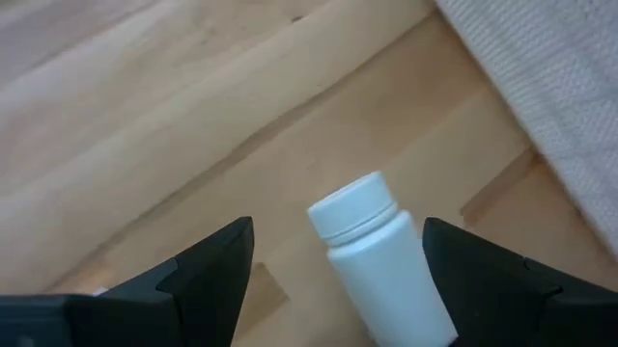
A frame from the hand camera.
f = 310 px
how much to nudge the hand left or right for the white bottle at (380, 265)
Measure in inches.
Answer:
right by 0.7 in
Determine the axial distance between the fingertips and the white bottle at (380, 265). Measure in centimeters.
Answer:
0.8 cm
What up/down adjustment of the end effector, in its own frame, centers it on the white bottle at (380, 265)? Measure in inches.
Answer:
down by 0.8 in
